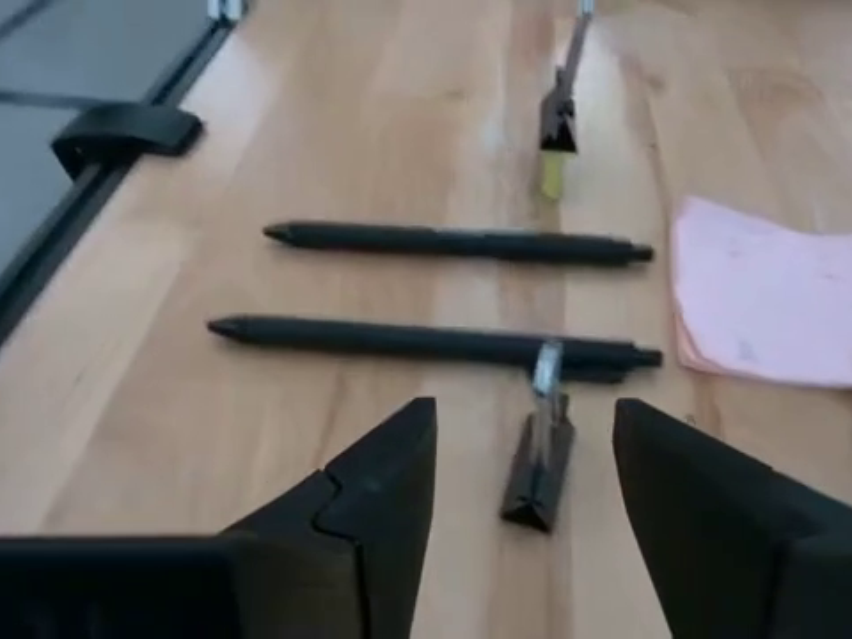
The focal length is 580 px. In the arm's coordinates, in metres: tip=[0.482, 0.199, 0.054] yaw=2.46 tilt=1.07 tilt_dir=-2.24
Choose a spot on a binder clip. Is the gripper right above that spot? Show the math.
Binder clip: pixel (535, 481)
Spot straight below the gripper: (510, 533)
Offset right in the image ≈ 0.006 m
Offset up in the image ≈ 0.011 m
Image right, in the arm's axes = (cos(yaw), sin(yaw)) = (cos(2.46), sin(2.46)) = (-0.777, 0.630)
Image up, in the arm's axes = (-sin(yaw), cos(yaw)) = (-0.630, -0.777)
Move = offset right · image right + offset up · image up = 0.006 · (-0.777, 0.630) + 0.011 · (-0.630, -0.777) = (-0.012, -0.005) m
Goal = tip + move = (0.482, 0.199) + (-0.012, -0.005) = (0.470, 0.194) m
Distance to move = √((-0.012)² + (-0.005)²) = 0.013 m
Lined up (within 0.02 m)? 0.013 < 0.02, so yes
